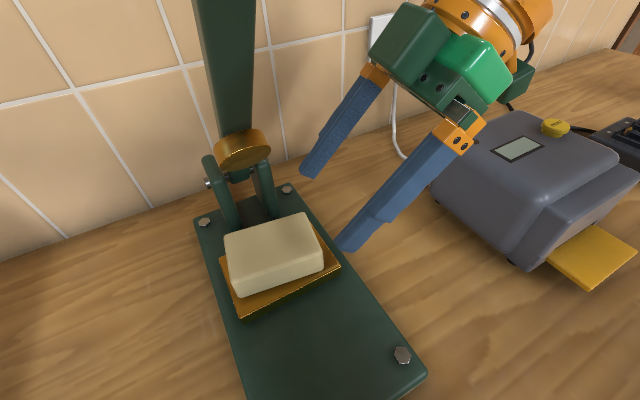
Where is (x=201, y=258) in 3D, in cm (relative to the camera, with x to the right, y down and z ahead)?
(-13.3, 6.6, 32.3)

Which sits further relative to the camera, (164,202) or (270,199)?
(164,202)

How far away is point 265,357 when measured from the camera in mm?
229

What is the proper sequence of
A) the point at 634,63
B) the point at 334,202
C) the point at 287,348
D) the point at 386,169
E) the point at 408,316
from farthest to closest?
the point at 634,63 > the point at 386,169 > the point at 334,202 > the point at 408,316 > the point at 287,348

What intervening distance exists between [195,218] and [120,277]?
0.097 metres

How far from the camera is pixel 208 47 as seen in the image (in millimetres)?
118

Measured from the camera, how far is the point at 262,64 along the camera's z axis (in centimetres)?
34.2

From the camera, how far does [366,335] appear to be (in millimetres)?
238

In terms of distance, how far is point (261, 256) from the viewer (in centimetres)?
24.4

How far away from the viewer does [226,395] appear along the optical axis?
0.229m

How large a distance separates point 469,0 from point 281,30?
234 millimetres

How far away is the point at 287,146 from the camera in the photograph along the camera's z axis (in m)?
0.434

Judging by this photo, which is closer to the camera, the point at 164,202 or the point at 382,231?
the point at 382,231

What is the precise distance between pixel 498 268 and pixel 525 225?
0.059 metres

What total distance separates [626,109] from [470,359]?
57.7 centimetres

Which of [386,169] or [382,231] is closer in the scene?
[382,231]

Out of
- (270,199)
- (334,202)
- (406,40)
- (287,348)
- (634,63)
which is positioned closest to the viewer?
(406,40)

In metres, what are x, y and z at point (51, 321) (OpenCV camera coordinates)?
(-0.260, 0.118, 0.278)

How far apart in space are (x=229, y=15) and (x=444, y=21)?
4.75 inches

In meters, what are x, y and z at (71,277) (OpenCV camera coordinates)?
(-0.271, 0.084, 0.313)

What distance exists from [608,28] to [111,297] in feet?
3.594

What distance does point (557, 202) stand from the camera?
246 millimetres

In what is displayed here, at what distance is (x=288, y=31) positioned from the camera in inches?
13.15
